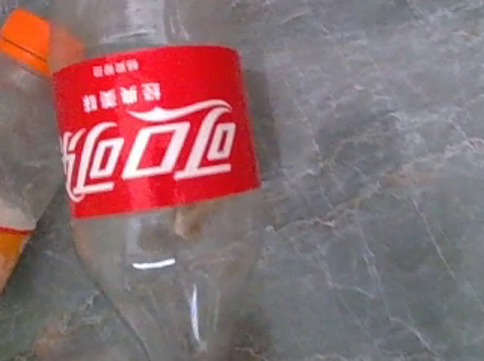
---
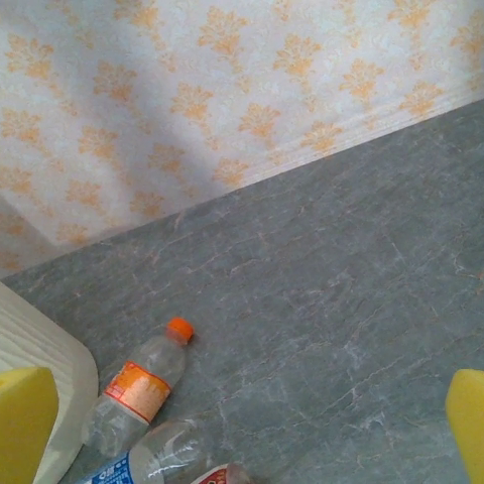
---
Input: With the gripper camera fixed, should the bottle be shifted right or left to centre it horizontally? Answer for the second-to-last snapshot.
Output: right
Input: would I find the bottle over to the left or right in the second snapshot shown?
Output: left
